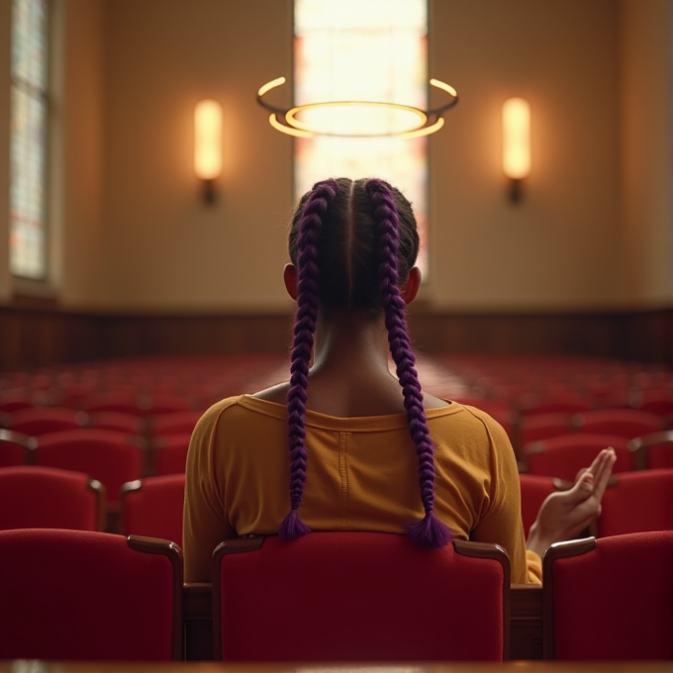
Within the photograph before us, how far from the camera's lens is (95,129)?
51.7ft

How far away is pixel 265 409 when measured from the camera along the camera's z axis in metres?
1.54

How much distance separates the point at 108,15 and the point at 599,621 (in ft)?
53.5

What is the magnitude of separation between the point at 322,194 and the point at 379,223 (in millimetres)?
108

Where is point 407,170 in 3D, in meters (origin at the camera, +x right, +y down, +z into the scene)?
(1.25, -2.92, 16.16)

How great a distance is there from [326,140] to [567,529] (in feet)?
49.8

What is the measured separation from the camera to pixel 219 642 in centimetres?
148

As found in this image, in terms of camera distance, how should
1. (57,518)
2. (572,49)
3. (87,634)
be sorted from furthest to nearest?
(572,49)
(57,518)
(87,634)

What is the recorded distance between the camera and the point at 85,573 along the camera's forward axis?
4.87 feet

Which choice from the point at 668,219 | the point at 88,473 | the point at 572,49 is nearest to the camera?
the point at 88,473

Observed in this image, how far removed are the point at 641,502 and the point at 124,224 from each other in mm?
14876

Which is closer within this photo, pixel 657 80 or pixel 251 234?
pixel 657 80

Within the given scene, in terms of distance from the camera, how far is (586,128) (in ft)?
52.8

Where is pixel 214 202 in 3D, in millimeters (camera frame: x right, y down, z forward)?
(-2163, -2373, 16203)

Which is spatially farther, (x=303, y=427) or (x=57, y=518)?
(x=57, y=518)

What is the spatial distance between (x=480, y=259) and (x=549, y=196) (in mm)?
1653

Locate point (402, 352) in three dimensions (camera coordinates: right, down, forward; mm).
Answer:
(110, 27, 1537)

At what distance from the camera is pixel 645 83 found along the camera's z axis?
14.3m

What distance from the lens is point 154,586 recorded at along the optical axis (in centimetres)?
148

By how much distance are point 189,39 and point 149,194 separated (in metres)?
2.78

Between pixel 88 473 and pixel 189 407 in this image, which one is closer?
pixel 88 473

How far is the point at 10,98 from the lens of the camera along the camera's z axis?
40.3ft

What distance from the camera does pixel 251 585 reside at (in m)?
1.44
